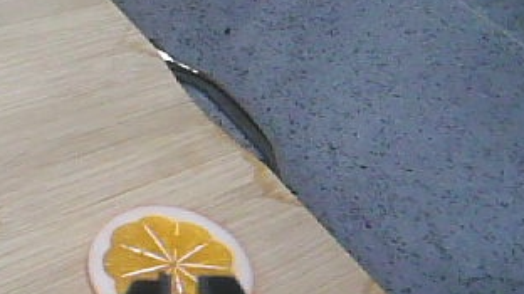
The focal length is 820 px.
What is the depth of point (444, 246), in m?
0.344
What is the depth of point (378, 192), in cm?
36.2
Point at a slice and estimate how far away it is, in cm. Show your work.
Position in the image: (153, 241)
Opposite edges: (90, 263), (240, 245)
Size in the image = √((240 − 90)² + (263 − 245)²) = 151 px
True size ≈ 5.6 cm
Depth = focal length × true size / size in the image = 820 × 5.6 / 151 = 30.4 cm
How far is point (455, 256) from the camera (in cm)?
34.2
